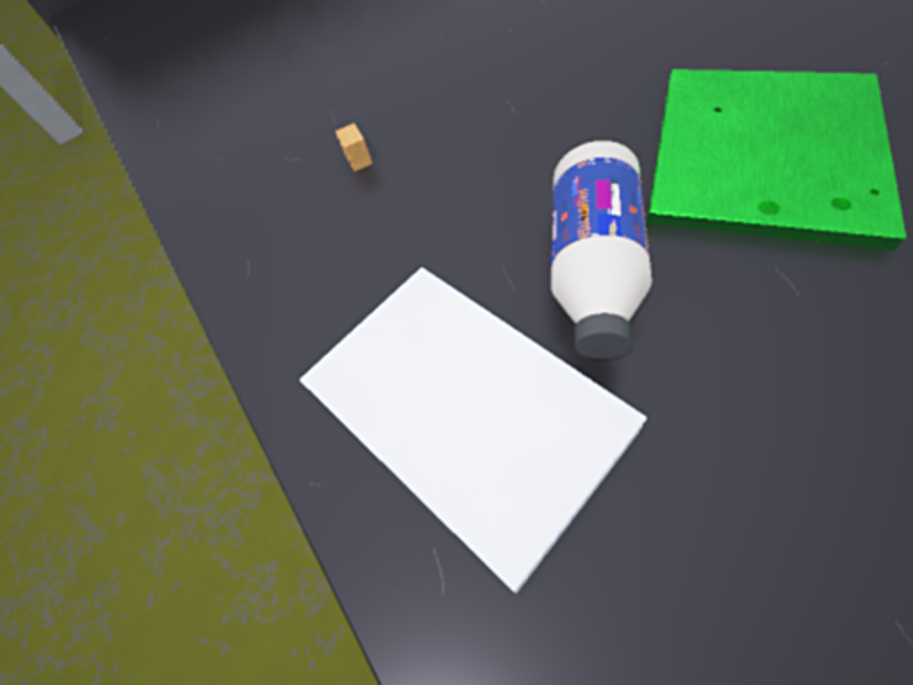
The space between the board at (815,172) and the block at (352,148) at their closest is 24 centimeters.
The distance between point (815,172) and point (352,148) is 35 centimeters.
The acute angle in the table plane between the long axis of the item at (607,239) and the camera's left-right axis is 83°.
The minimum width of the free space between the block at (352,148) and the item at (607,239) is 17 centimeters.
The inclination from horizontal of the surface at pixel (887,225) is 1°.
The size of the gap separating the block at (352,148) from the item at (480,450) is 16 centimeters.
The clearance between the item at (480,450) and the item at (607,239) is 1 centimeter.
